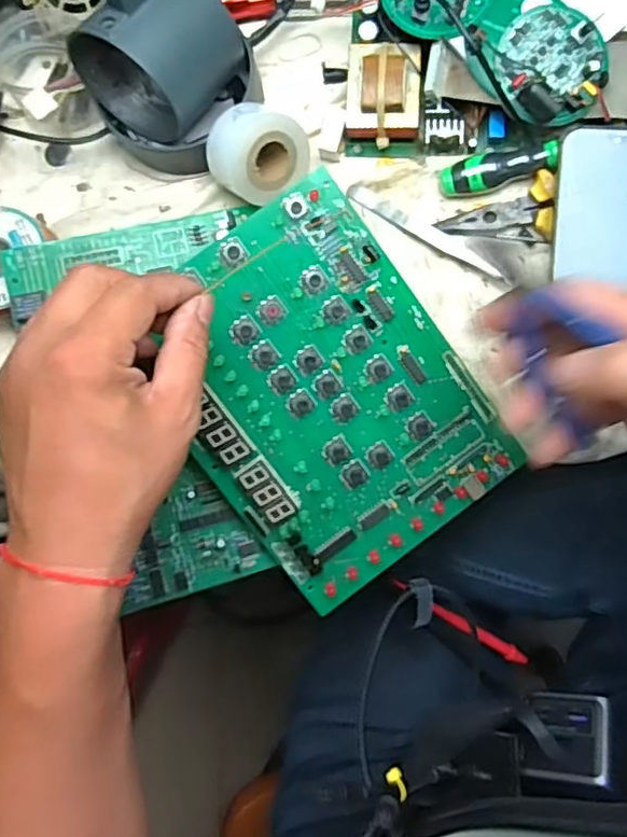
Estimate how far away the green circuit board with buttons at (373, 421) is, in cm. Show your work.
Edges: (208, 246), (428, 538)
True size ≈ 21.5 cm
Apparent size = √((428 - 208)² + (538 - 246)²) = 366 px
Focal length ≈ 660 px
Distance from the camera = focal length × true size / apparent size = 660 × 21.5 / 366 = 38.8 cm
